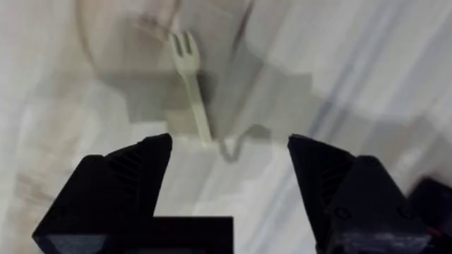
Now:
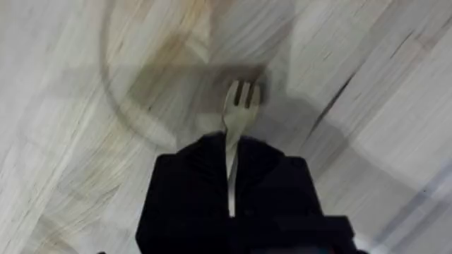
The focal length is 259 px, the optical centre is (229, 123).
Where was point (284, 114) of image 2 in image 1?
[206, 43]
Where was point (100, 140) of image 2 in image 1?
[55, 93]
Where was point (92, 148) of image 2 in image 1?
[50, 102]
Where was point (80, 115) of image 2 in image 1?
[31, 73]
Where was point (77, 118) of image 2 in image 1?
[29, 77]
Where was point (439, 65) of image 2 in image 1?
out of view
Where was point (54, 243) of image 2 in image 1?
[36, 197]
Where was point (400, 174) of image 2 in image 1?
[312, 80]
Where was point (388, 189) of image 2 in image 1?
[305, 94]
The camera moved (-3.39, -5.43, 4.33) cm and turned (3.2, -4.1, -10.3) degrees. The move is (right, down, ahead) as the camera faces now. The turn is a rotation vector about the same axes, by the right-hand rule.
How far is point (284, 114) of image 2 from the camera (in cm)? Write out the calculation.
Match in image 1: (206, 43)
Lens distortion: small
With the camera's turn undone = (206, 43) rotated by (-3.2, 4.1, 10.3) degrees = (238, 58)
Disparity in y = 58 − 114 = -56 px
Pixels from centre = 58 − 123 = -65 px
Depth = (focal length × move down − pixels from centre × move ahead) / disparity = (259 × (-5.43) − (-65) × 4.33) / (-56) = (-1406.37 − (-281.45)) / (-56) = -1124.92 / (-56) = 20.1 cm
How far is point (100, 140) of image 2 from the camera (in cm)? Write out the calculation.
Match in image 1: (55, 93)
Lens distortion: small
With the camera's turn undone = (55, 93) rotated by (-3.2, 4.1, 10.3) degrees = (88, 81)
Disparity in y = 81 − 140 = -59 px
Pixels from centre = 81 − 123 = -42 px
Depth = (focal length × move down − pixels from centre × move ahead) / disparity = (259 × (-5.43) − (-42) × 4.33) / (-59) = (-1406.37 − (-181.86)) / (-59) = -1224.51 / (-59) = 20.8 cm
